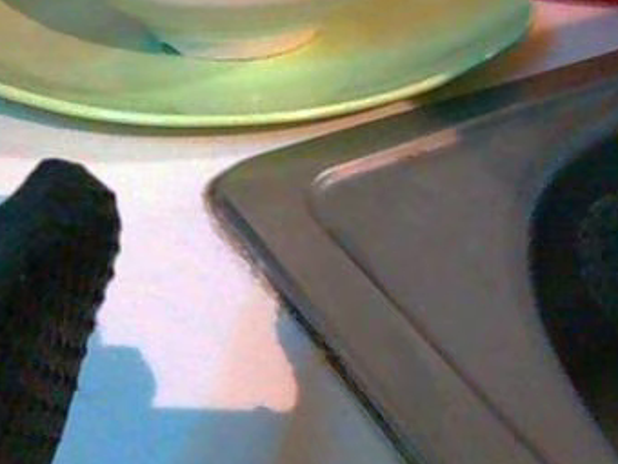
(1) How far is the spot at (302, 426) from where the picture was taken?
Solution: ~14.6 cm.
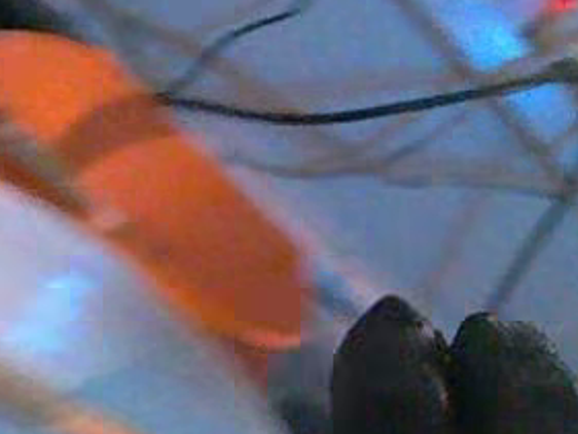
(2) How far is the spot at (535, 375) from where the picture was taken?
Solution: ~7.8 cm.
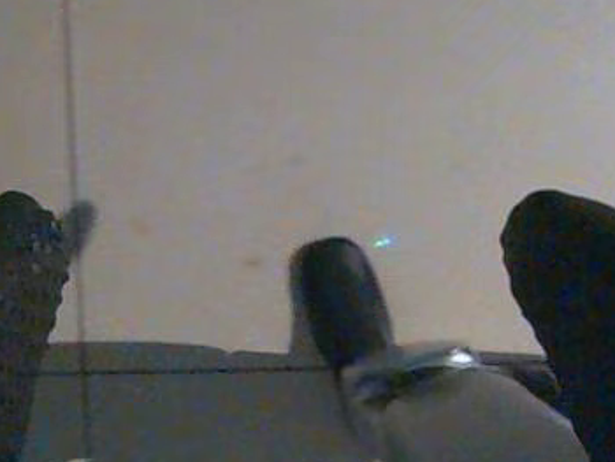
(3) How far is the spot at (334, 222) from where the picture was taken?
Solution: ~63.7 cm.
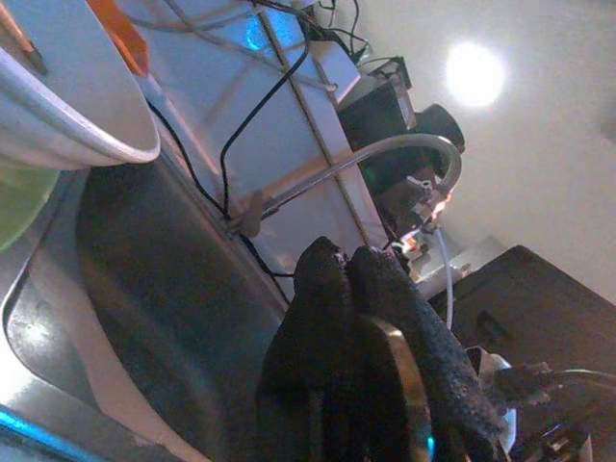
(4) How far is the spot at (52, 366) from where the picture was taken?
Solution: ~13.5 cm.
